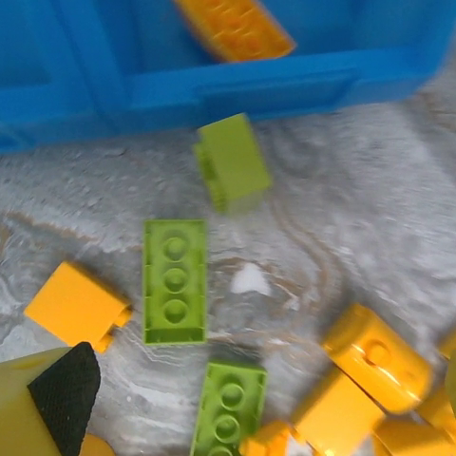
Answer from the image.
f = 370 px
Question: If the robot must leave behind whichever item appears nearer the top of the photo, which of the green brick at (175,242) or the lime green lego at (227,151) does it take?
Answer: The green brick

Question: If a horizontal line sweeps up the photo from its bottom edge, which would it touch first, the lime green lego at (227,151) or the green brick at (175,242)?
Answer: The green brick

